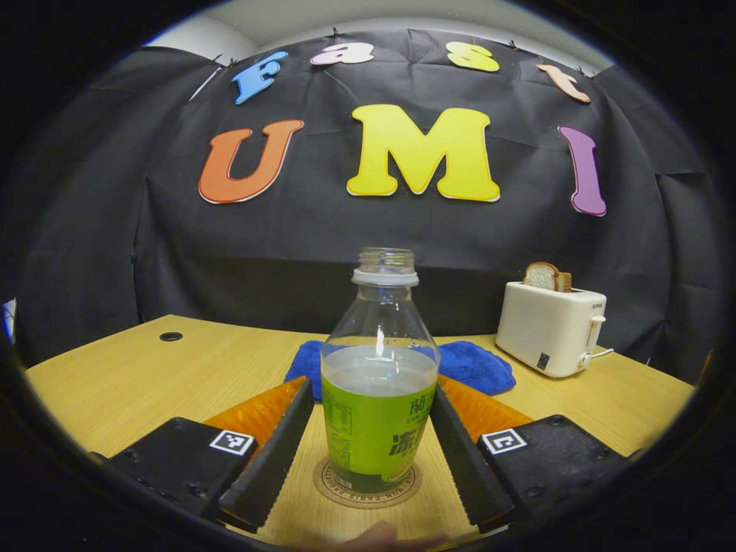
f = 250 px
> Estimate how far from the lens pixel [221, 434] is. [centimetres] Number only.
6.3
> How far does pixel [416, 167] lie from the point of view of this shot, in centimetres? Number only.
43.8
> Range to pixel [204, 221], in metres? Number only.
0.485
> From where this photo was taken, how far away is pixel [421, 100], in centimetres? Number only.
43.2
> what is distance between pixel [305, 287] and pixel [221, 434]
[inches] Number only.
16.4
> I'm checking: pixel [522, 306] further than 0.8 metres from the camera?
No
